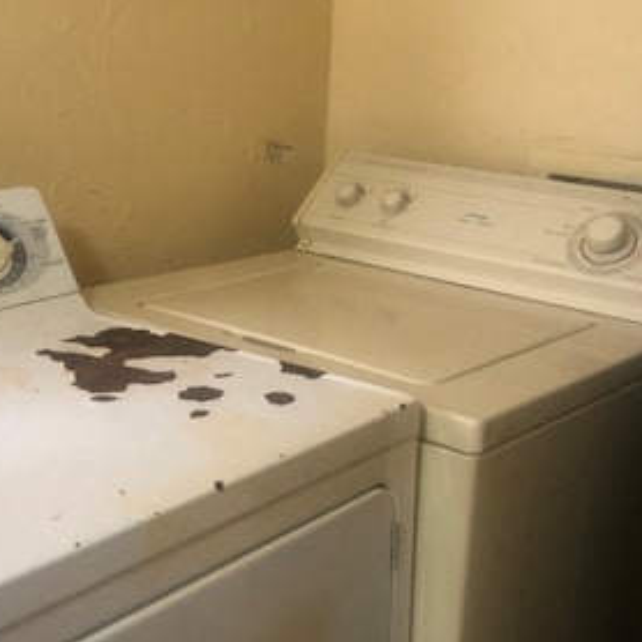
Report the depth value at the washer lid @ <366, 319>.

214 centimetres from the camera.

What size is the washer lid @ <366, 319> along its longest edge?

Approximately 53 centimetres.

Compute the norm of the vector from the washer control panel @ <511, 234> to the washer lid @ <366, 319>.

It comes to 28 centimetres.

